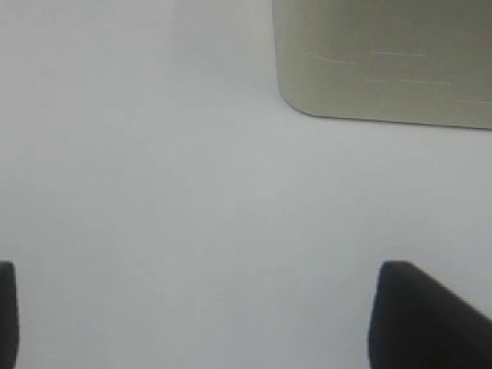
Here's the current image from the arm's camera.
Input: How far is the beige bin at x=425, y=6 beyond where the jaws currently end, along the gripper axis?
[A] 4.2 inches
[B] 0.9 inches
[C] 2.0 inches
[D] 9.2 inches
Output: [D] 9.2 inches
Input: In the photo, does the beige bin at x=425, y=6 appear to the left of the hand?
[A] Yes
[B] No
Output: [B] No
